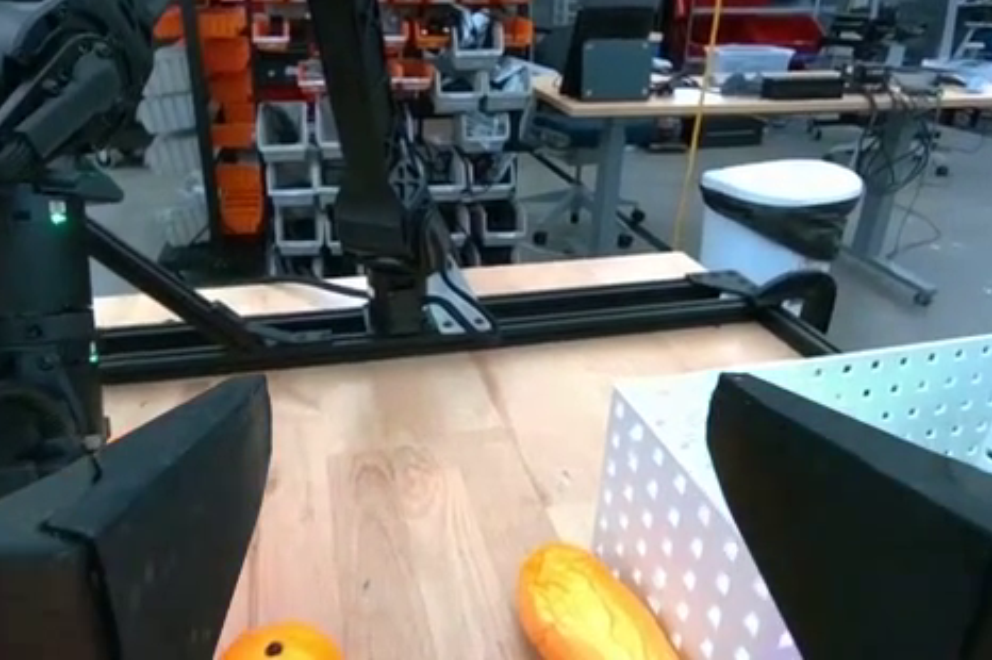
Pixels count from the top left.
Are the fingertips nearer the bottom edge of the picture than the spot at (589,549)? no
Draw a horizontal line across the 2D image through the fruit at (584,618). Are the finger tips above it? yes
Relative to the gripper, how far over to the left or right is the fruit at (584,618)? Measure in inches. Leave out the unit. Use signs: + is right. +2.7
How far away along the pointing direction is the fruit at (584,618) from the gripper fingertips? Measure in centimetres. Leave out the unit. 15.5
